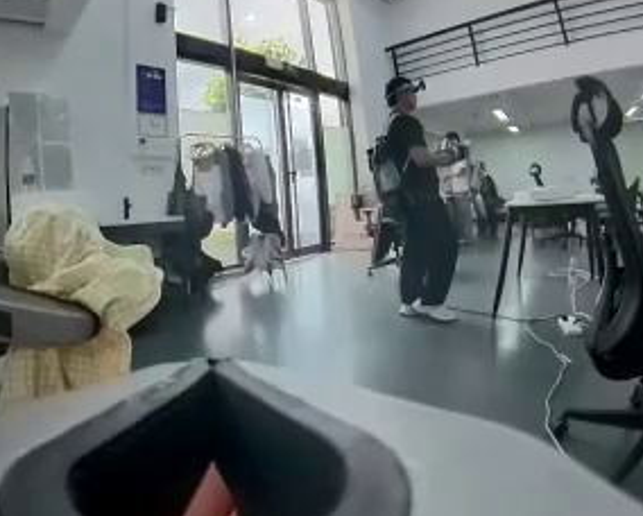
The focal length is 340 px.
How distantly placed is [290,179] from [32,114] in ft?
11.371

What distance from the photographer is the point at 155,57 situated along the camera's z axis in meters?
2.527

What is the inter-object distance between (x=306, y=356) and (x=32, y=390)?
187.7 cm

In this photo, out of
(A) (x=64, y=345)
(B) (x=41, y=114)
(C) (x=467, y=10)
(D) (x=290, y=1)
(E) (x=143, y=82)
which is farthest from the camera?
(C) (x=467, y=10)

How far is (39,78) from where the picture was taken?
69.41 inches

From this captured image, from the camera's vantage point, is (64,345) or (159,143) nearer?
(64,345)

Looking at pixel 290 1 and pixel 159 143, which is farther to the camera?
pixel 290 1

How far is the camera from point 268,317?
2.580 meters

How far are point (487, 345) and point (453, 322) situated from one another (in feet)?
1.306

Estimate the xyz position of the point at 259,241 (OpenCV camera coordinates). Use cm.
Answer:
(-62.9, -16.8, 350.6)

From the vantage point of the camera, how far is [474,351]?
1.972m

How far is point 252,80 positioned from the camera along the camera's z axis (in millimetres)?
3953

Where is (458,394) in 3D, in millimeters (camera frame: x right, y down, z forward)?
(631, 617, 1582)

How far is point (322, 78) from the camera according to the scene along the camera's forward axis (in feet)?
16.578

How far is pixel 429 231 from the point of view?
7.958 feet

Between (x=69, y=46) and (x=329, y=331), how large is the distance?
301.3cm

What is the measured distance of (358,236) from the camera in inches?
199.11

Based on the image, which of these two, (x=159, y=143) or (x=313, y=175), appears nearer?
(x=159, y=143)

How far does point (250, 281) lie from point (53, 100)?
257.2 cm

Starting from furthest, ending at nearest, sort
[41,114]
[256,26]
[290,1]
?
[290,1]
[256,26]
[41,114]

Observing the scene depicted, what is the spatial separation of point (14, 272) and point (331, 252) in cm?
500.3

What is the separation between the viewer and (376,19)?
19.692 ft

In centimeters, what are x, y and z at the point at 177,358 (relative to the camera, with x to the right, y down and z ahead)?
(-79.7, 61.2, 186.2)
